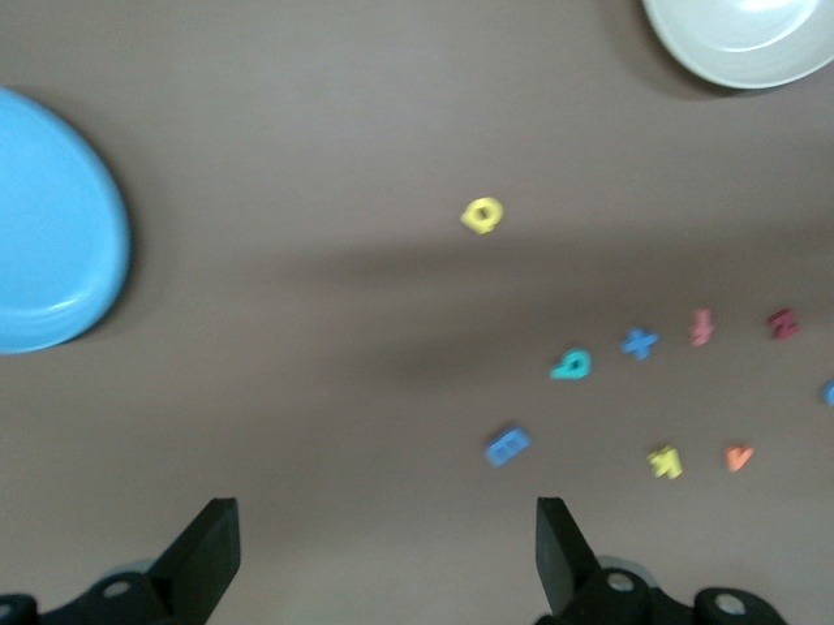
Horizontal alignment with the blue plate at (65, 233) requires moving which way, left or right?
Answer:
left
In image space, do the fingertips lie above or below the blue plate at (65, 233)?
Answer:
below
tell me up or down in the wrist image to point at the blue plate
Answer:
up
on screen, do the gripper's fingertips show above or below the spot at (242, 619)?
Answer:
above
